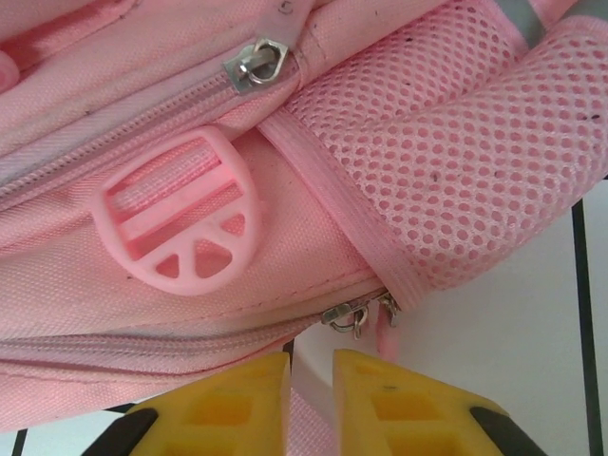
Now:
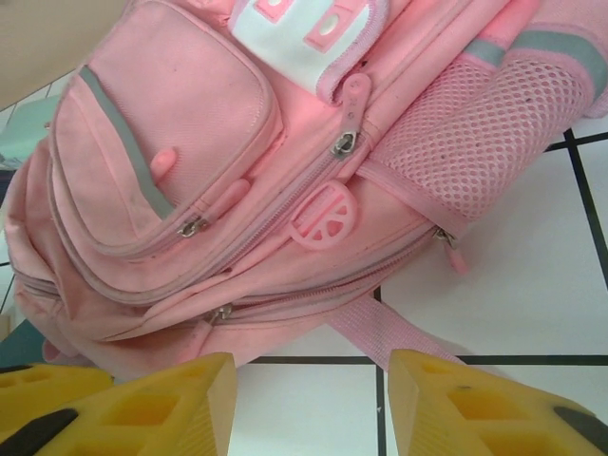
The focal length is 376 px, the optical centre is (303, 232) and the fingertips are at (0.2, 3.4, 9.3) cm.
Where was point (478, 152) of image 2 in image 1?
[496, 188]
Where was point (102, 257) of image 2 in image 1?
out of view
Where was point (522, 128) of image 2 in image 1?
[576, 167]
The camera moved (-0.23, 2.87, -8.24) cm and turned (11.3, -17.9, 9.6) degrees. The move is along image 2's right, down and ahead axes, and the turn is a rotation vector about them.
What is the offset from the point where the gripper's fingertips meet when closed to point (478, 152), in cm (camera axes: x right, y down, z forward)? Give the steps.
In image 1: (496, 188)
Lens distortion: small
With the camera's turn undone = (496, 188) rotated by (-11.3, 17.9, -9.6) degrees = (668, 210)
Parallax in x = 668 - 478 = 190 px
Pixels from centre = 668 - 303 = 365 px
Depth = (focal length * move right - pixels from centre * move ahead) / parallax = (376 * (-0.23) - 365 * (-8.24)) / 190 = (-86.48 - (-3007.6)) / 190 = 2921.12 / 190 = 15.4 cm
Right of the camera = (x - centre x) * depth / focal length = (478 - 303) * 15.4 / 376 = 7.2 cm
Down from the camera = (y - centre y) * depth / focal length = (152 - 232) * 15.4 / 376 = -3.3 cm
From the fingertips = (right, down, depth) - fingertips = (7.2, -3.3, 15.4) - (0.2, 3.4, 9.3) = (7.0, -6.7, 6.1) cm
If I closed now, would that point be between the fingertips? no
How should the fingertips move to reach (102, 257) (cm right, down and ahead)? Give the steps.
In image 1: out of view, so can't triangulate
Depth ~ 22.2 cm
Right of the camera = (x - centre x) * depth / focal length = (102 - 303) * 22.2 / 376 = -11.9 cm
Down from the camera = (y - centre y) * depth / focal length = (257 - 232) * 22.2 / 376 = 1.5 cm
From the fingertips = (right, down, depth) - fingertips = (-11.9, 1.5, 22.2) - (0.2, 3.4, 9.3) = (-12.1, -1.9, 12.9) cm
If I closed now, would that point be between the fingertips? no
